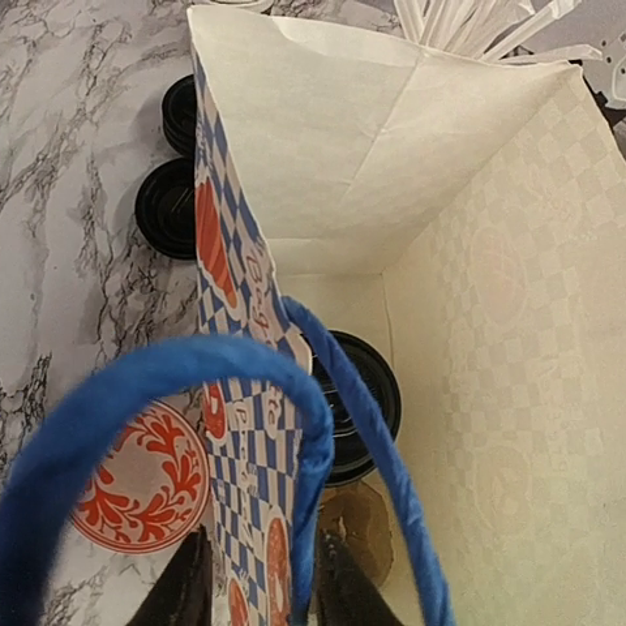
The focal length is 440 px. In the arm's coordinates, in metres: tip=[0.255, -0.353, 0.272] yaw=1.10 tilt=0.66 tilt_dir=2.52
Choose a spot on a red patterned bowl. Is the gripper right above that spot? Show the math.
Red patterned bowl: at (145, 496)
Going straight down, the gripper lands at: (230, 458)
Error right in the picture ≈ -0.068 m
Error up in the picture ≈ -0.030 m
Picture right, in the arm's axes = (cos(yaw), sin(yaw)) = (cos(1.10), sin(1.10)) = (0.454, 0.891)
Picture up, in the arm's axes = (-sin(yaw), cos(yaw)) = (-0.891, 0.454)
Move = error right × picture right + error up × picture up = -0.068 × (0.454, 0.891) + (-0.030) × (-0.891, 0.454) = (-0.004, -0.074) m
Goal = tip + move = (0.255, -0.353) + (-0.004, -0.074) = (0.251, -0.427) m
Distance to move = √((-0.004)² + (-0.074)²) = 0.074 m
Lined up (within 0.02 m)? 0.074 ≥ 0.02, so no
